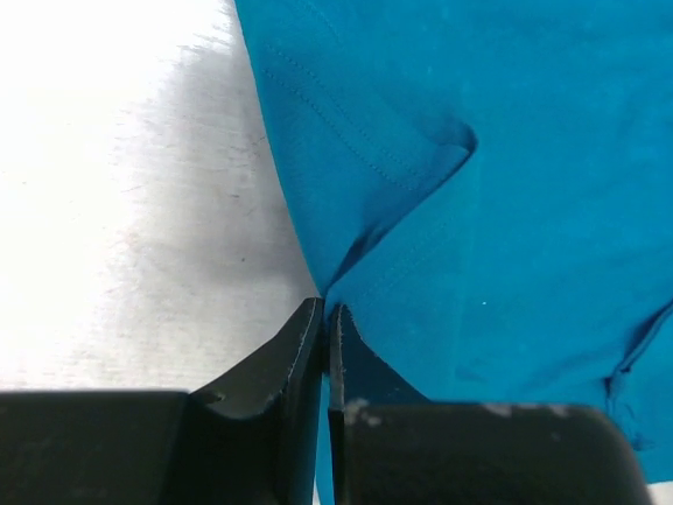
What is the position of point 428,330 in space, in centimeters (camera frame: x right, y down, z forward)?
(4.1, 3.4, 20.1)

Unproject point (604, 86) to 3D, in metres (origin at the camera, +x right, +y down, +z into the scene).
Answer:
(0.118, -0.073, 0.200)

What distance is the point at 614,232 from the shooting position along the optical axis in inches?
8.94

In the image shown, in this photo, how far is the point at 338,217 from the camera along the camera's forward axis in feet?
0.599

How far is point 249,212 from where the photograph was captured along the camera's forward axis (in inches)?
7.17

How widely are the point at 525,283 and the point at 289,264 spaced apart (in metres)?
0.117

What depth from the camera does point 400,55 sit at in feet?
0.572

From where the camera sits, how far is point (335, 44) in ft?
0.545

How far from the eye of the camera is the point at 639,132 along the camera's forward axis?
0.212 metres

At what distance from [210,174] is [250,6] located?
59mm

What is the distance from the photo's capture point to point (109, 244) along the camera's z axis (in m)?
0.173

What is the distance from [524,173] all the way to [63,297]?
0.650ft

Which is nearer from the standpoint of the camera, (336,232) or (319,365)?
(319,365)

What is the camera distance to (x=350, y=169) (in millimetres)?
182

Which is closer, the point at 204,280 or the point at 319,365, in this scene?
the point at 319,365

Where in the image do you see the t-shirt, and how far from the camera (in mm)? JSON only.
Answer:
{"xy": [497, 151], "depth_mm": 198}

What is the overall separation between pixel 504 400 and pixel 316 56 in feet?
0.652

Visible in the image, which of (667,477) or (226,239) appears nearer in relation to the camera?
(226,239)
